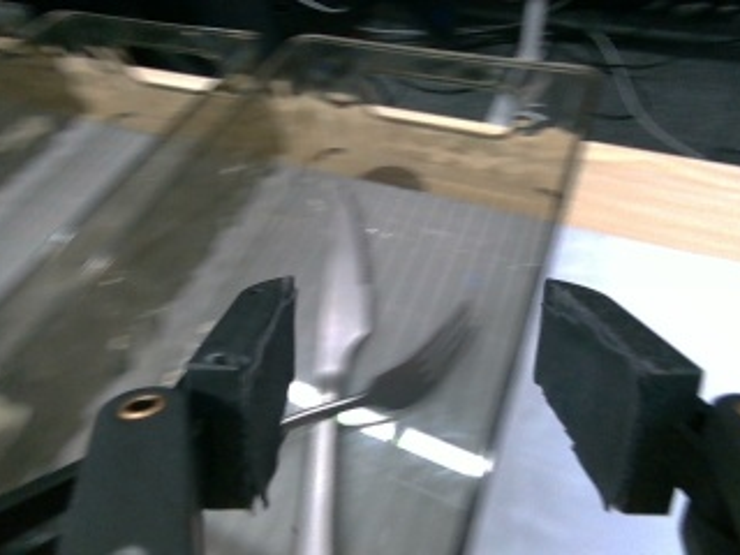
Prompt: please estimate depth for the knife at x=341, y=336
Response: About 9.2 in

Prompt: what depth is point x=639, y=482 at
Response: About 2.9 in

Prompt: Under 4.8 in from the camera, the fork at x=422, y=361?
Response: No

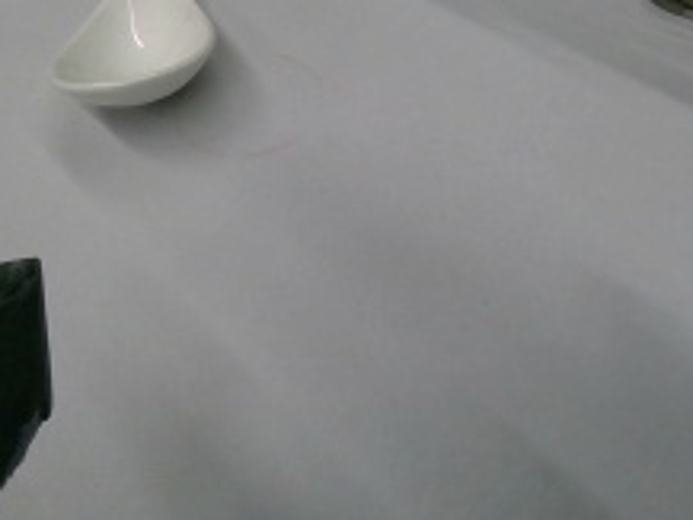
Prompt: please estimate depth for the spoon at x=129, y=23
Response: About 7.5 in

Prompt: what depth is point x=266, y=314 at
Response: About 5.6 in

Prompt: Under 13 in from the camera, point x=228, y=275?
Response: Yes

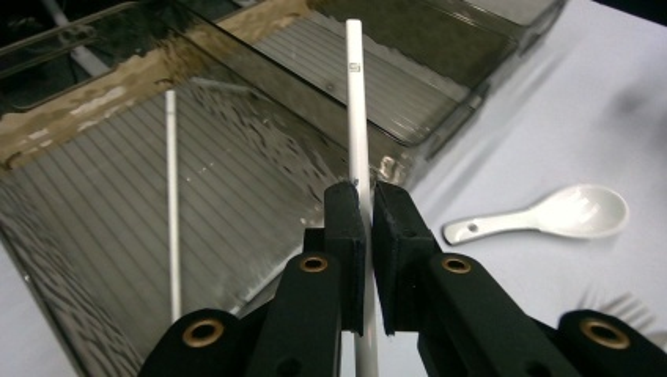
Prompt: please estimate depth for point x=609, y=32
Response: About 16.6 in

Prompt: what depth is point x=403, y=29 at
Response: About 13.2 in

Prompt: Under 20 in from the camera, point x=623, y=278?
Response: Yes

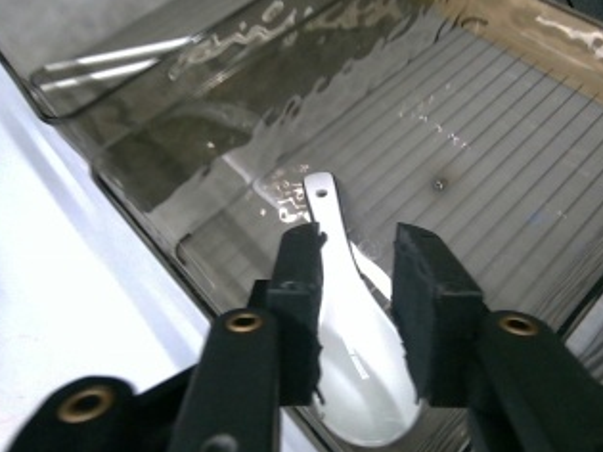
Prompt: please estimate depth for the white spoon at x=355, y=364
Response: About 6.7 in

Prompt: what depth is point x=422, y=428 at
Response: About 6.5 in

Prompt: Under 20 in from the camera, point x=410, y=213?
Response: Yes

